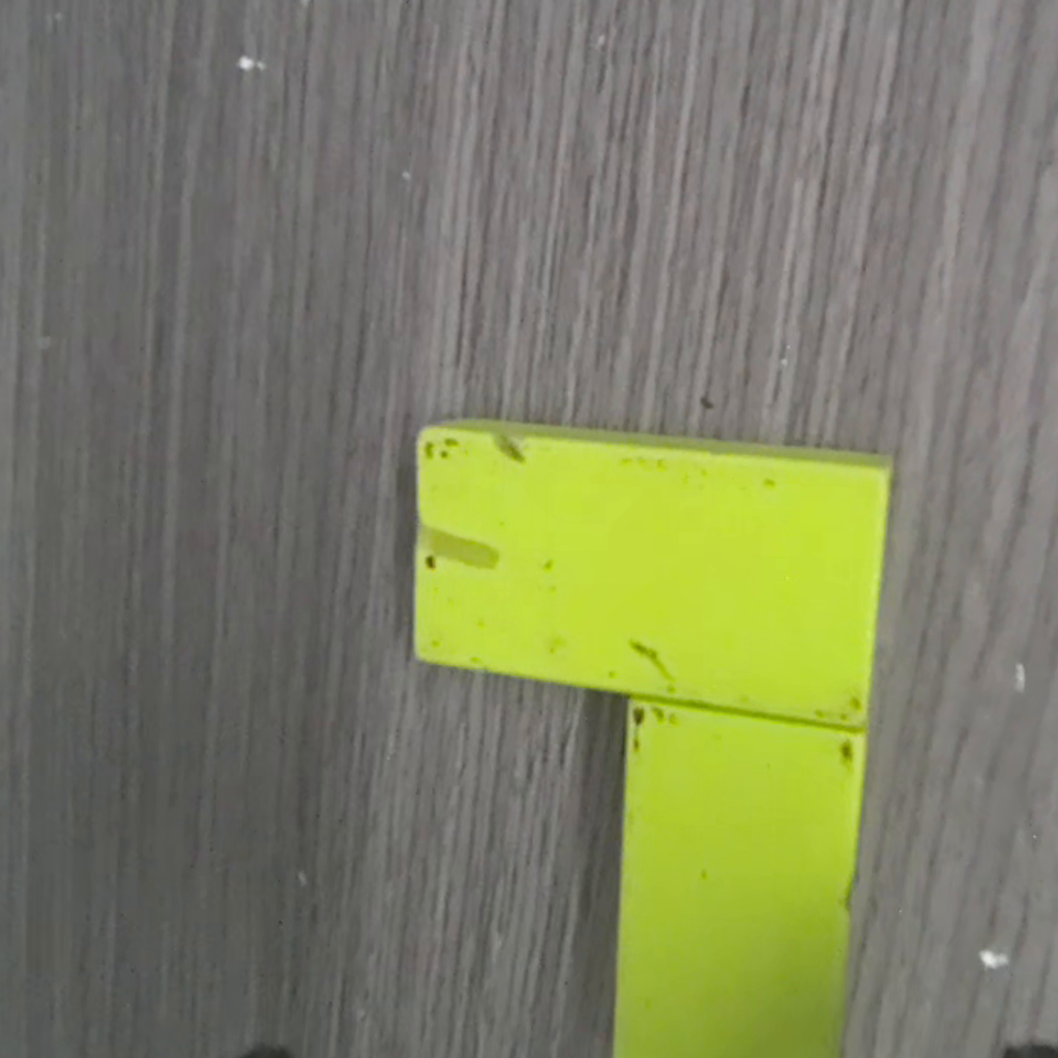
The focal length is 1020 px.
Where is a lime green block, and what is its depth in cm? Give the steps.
Location: (641, 565)
Edge pixels: (421, 549), (878, 593)
Size in the image = sqrt((878 - 421)^2 + (593 - 549)^2) = 459 px
Real size ≈ 5.9 cm
Depth = focal length * real size / size in the image = 1020 * 5.9 / 459 = 13.1 cm
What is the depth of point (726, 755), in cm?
12.8
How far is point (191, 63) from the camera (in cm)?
14.9
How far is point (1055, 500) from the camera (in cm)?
12.6
